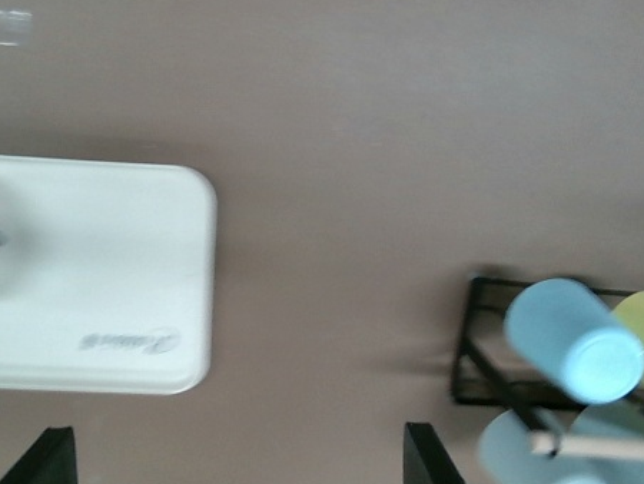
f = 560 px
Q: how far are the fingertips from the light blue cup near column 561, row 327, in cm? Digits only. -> 33.0
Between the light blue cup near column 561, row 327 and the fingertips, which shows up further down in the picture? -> the fingertips
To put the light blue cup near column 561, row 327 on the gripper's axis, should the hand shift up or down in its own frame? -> down
